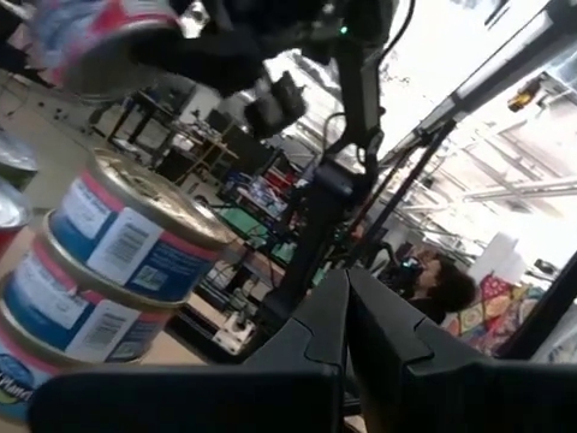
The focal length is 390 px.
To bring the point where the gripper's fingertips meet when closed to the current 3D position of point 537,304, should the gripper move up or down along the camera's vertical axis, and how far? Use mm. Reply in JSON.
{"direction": "down", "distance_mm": 138}

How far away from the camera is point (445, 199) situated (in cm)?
451.2

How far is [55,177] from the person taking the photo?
346.7 centimetres

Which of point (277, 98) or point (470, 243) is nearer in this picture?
point (277, 98)

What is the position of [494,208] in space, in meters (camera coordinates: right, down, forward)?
(2.336, -0.089, 4.248)

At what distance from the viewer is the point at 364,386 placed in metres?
0.082

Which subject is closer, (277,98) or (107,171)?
(107,171)

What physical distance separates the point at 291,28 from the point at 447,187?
461.7cm

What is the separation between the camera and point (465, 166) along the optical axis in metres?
4.457

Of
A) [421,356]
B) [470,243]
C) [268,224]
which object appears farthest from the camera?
[470,243]

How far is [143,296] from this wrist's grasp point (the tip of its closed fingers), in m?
0.123

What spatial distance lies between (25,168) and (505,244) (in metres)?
4.558

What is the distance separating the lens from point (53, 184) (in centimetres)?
333.3

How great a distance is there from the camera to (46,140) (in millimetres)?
4122

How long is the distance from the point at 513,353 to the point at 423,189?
4.236 metres

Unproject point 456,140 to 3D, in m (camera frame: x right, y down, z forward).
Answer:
(1.937, -0.880, 4.368)

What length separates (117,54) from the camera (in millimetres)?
262

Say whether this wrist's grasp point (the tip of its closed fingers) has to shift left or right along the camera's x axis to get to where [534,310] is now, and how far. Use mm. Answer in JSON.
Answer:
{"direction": "right", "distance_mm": 422}

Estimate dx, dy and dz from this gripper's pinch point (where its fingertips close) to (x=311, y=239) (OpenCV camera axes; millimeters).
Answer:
(22, 18, 518)

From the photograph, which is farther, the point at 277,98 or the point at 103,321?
the point at 277,98

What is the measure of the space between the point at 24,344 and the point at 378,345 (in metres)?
0.188

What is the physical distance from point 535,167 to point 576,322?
1.779m

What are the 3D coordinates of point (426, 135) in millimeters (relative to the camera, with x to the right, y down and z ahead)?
(1033, -607, 2853)

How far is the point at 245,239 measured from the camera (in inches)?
75.26

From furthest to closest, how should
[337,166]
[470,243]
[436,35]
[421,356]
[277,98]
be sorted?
[470,243], [436,35], [337,166], [277,98], [421,356]

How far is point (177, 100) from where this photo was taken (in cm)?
499.4

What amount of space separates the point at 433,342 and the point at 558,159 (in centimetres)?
449.5
